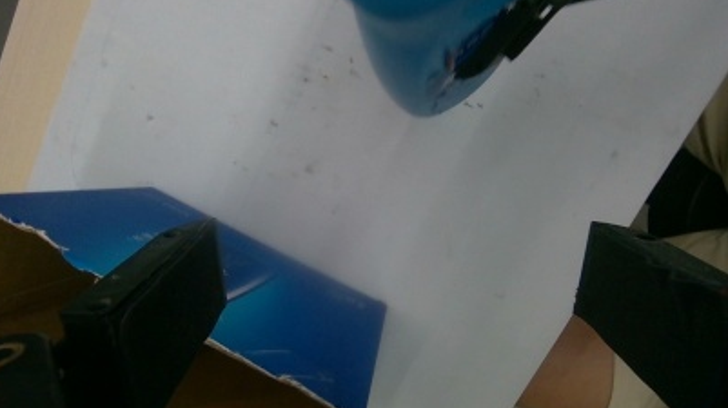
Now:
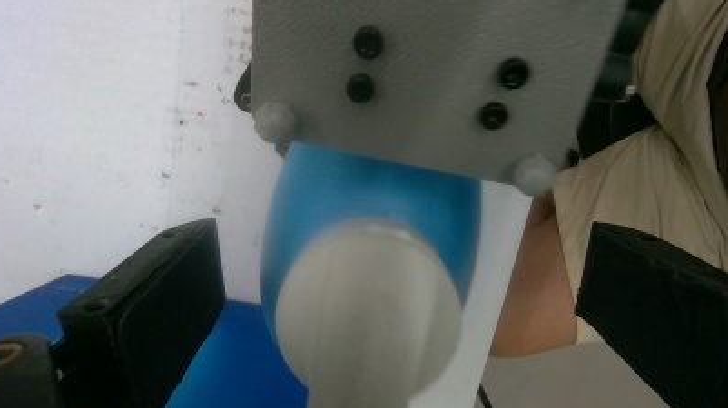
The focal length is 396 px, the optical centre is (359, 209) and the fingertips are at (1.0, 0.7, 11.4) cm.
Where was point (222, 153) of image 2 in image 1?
[333, 118]
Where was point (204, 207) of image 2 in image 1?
[298, 163]
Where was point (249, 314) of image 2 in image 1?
[311, 282]
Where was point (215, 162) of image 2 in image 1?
[323, 124]
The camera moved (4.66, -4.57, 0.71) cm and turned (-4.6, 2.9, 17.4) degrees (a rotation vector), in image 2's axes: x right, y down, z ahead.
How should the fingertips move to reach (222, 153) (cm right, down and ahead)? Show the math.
Same point in image 1: (333, 118)
Lens distortion: small
Corrected for the turn = (333, 118) rotated by (4.6, -2.9, -17.4) degrees = (281, 99)
Shift in x = 281 - 222 = 59 px
Pixels from centre = 281 - 359 = -78 px
Depth = (focal length * move right - pixels from centre * move ahead) / shift = (396 * 4.66 - (-78) * 0.71) / 59 = (1845.36 - (-55.38)) / 59 = 1900.74 / 59 = 32.2 cm
Right of the camera = (x - centre x) * depth / focal length = (222 - 359) * 32.2 / 396 = -11.1 cm
Down from the camera = (y - centre y) * depth / focal length = (153 - 209) * 32.2 / 396 = -4.6 cm
Offset = (right, down, depth) - fingertips = (-11.1, -4.6, 32.2) - (1.0, 0.7, 11.4) = (-12.1, -5.3, 20.8) cm
Is that point where the fingertips would close? no
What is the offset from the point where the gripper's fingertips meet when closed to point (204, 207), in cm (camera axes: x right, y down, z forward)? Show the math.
Same point in image 1: (298, 163)
Lens distortion: small
Corrected for the turn = (298, 163) rotated by (4.6, -2.9, -17.4) degrees = (261, 154)
Shift in x = 261 - 204 = 57 px
Pixels from centre = 261 - 359 = -98 px
Depth = (focal length * move right - pixels from centre * move ahead) / shift = (396 * 4.66 - (-98) * 0.71) / 57 = (1845.36 - (-69.58)) / 57 = 1914.94 / 57 = 33.6 cm
Right of the camera = (x - centre x) * depth / focal length = (204 - 359) * 33.6 / 396 = -13.2 cm
Down from the camera = (y - centre y) * depth / focal length = (207 - 209) * 33.6 / 396 = -0.2 cm
Offset = (right, down, depth) - fingertips = (-13.2, -0.2, 33.6) - (1.0, 0.7, 11.4) = (-14.2, -0.9, 22.2) cm
Is that point where the fingertips would close? no
